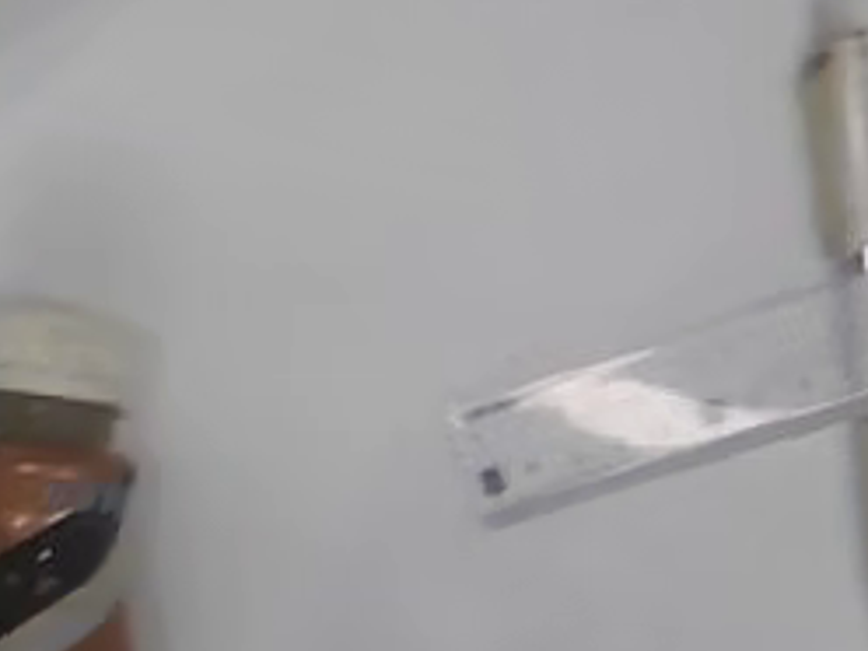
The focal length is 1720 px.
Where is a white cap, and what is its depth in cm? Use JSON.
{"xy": [64, 351], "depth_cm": 32.9}
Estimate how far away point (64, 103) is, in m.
0.366
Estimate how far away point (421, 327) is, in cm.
37.4
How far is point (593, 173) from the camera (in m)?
0.377
